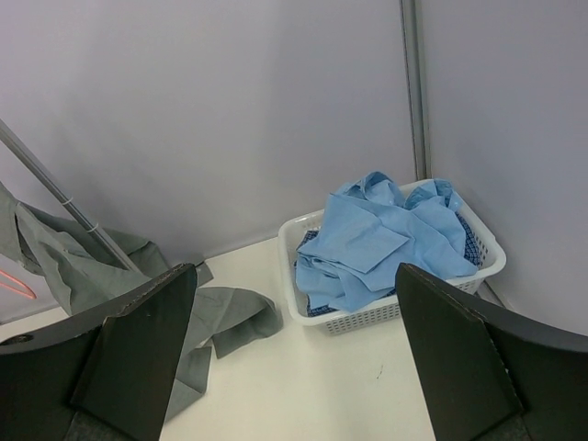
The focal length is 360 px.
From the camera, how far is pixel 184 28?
602mm

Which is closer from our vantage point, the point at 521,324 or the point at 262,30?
the point at 521,324

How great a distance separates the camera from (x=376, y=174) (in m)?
0.68

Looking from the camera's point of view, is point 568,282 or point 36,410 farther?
point 568,282

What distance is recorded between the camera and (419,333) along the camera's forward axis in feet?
0.40

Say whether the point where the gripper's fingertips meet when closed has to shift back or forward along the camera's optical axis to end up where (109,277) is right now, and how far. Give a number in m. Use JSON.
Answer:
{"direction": "forward", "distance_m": 0.306}

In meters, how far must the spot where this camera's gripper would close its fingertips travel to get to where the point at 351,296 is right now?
0.40

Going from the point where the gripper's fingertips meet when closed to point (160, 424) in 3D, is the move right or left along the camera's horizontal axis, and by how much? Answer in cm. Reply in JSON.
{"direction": "left", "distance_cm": 4.2}

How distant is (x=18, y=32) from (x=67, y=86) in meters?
0.10

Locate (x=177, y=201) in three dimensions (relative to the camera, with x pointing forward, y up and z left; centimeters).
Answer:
(81.2, 5.2, 27.1)

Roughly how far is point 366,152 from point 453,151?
0.633 ft

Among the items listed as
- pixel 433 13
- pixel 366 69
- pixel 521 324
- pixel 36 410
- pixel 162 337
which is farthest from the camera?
pixel 366 69

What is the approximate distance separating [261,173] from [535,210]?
521 millimetres

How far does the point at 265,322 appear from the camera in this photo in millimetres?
670

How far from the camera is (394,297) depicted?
0.54m

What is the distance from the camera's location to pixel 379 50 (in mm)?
674

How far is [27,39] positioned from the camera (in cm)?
57.9

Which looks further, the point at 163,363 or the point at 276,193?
the point at 276,193

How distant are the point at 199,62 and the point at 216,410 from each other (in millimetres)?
600

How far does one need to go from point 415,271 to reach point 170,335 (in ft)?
0.29

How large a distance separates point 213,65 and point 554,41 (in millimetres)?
512

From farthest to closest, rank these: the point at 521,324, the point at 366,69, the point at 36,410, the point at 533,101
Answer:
1. the point at 366,69
2. the point at 533,101
3. the point at 521,324
4. the point at 36,410

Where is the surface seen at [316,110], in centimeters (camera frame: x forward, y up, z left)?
(73.0, 23.1, -3.8)

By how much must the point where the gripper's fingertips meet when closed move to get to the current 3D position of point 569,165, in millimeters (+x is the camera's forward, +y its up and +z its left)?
(246, 85, -303)

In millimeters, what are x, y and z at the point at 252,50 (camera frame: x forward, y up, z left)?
(641, 312, 81)

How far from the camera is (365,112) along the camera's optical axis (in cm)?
74.8

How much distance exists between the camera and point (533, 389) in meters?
0.06
